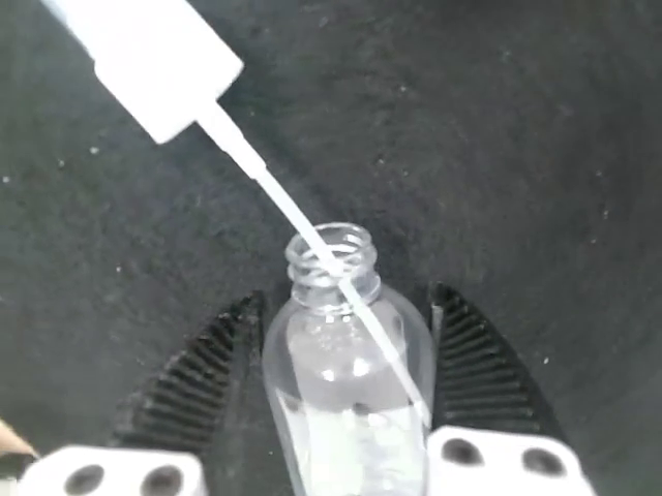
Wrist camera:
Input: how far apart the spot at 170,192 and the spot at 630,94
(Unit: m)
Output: 0.116 metres
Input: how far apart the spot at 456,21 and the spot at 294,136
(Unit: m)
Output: 0.045 metres
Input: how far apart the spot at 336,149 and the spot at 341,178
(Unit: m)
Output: 0.008 metres
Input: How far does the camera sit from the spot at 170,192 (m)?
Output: 0.120 metres
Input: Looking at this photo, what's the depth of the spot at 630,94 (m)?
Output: 0.114 metres
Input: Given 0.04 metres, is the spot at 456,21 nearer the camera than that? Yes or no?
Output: no
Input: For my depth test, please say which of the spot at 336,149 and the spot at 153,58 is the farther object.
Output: the spot at 336,149
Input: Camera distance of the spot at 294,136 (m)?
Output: 0.115 metres
